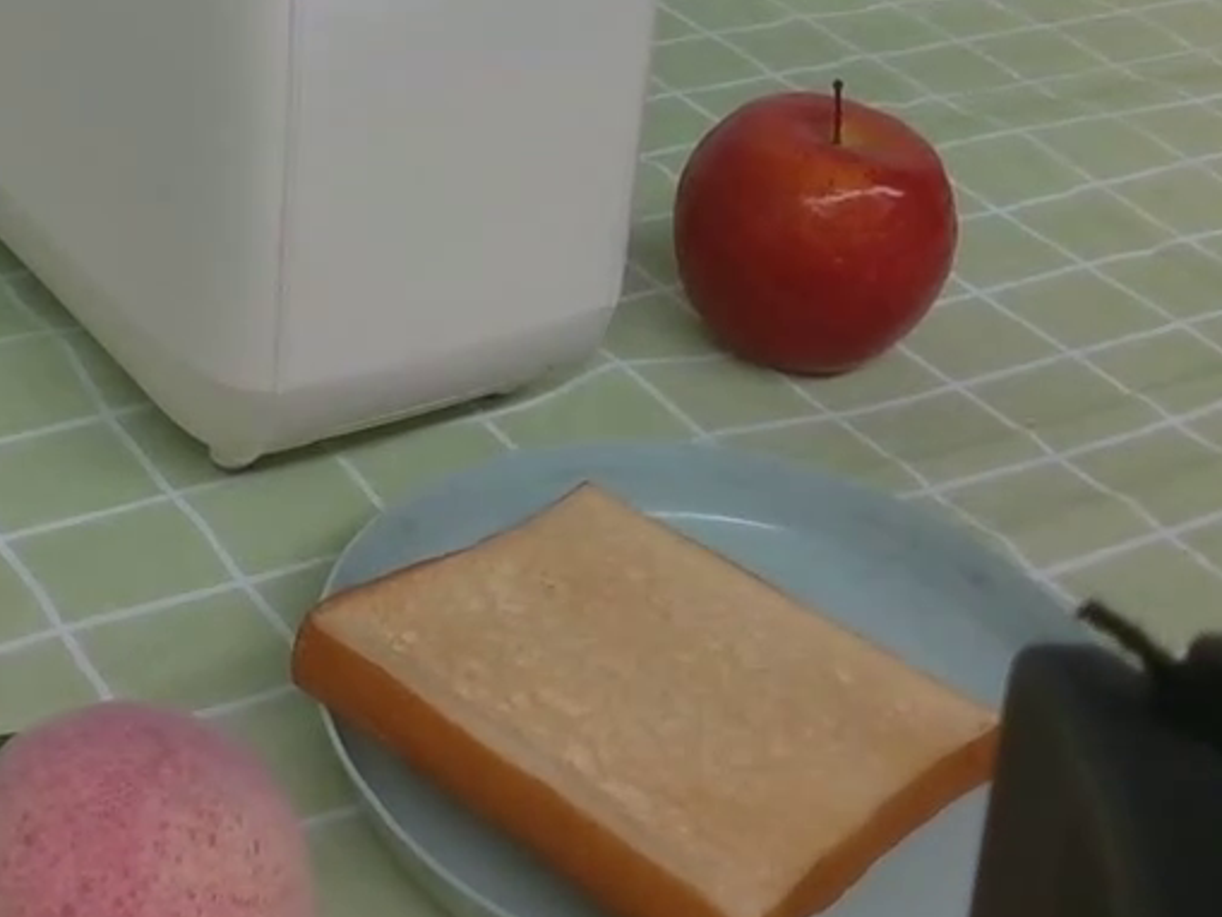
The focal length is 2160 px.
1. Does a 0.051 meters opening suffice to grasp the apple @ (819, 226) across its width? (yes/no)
no
